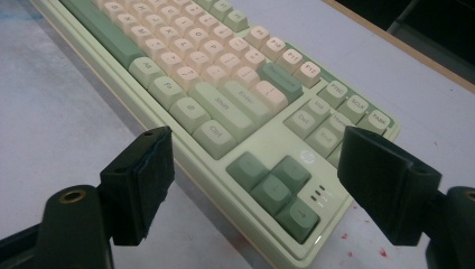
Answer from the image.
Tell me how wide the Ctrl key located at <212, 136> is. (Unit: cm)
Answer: Roughly 2.2cm.
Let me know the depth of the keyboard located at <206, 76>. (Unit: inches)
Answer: That's 7.0in.
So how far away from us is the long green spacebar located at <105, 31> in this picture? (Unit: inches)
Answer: I'd say 7.1in.
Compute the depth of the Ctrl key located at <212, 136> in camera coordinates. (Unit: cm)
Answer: Around 14.6cm.
